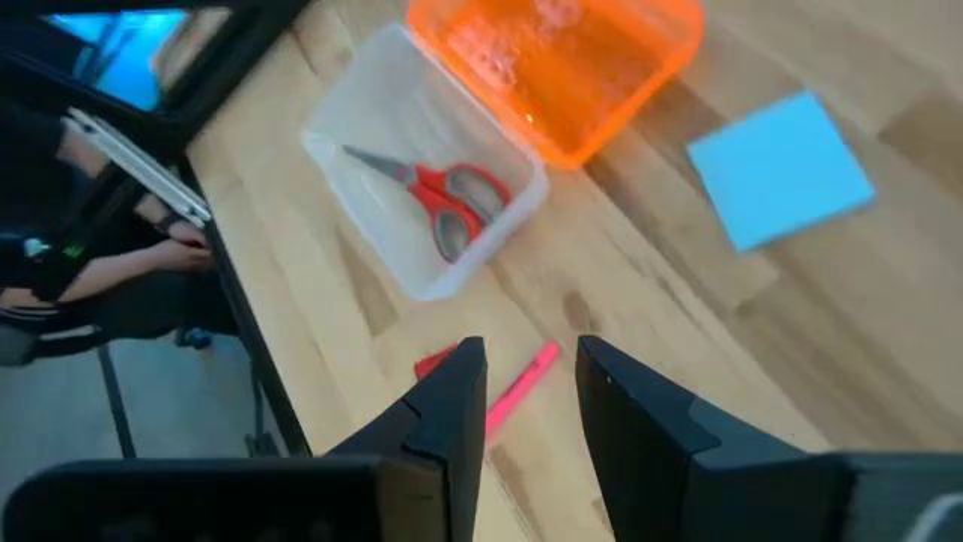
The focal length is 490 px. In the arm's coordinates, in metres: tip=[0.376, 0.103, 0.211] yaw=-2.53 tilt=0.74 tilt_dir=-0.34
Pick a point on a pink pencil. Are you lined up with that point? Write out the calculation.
Pink pencil: pixel (546, 356)
Spot straight below the gripper: (678, 374)
Offset right in the picture ≈ -0.082 m
Offset up in the picture ≈ 0.014 m
Picture right, in the arm's axes = (cos(yaw), sin(yaw)) = (cos(-2.53), sin(-2.53)) = (-0.819, -0.574)
Picture up, in the arm's axes = (-sin(yaw), cos(yaw)) = (0.574, -0.819)
Move = offset right * picture right + offset up * picture up = -0.082 * (-0.819, -0.574) + 0.014 * (0.574, -0.819) = (0.075, 0.036) m
Goal = tip + move = (0.376, 0.103) + (0.075, 0.036) = (0.451, 0.139) m
Distance to move = sqrt(0.075^2 + 0.036^2) = 0.083 m
Lined up (within 0.02 m)? 0.083 >= 0.02, so no
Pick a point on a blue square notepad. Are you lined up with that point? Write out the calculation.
Blue square notepad: pixel (784, 175)
Spot straight below the gripper: (678, 374)
Offset right in the picture ≈ 0.069 m
Offset up in the picture ≈ 0.114 m
Picture right, in the arm's axes = (cos(yaw), sin(yaw)) = (cos(-2.53), sin(-2.53)) = (-0.819, -0.574)
Picture up, in the arm's axes = (-sin(yaw), cos(yaw)) = (0.574, -0.819)
Move = offset right * picture right + offset up * picture up = 0.069 * (-0.819, -0.574) + 0.114 * (0.574, -0.819) = (0.009, -0.133) m
Goal = tip + move = (0.376, 0.103) + (0.009, -0.133) = (0.385, -0.030) m
Distance to move = sqrt(0.009^2 + (-0.133)^2) = 0.133 m
Lined up (within 0.02 m)? 0.133 >= 0.02, so no
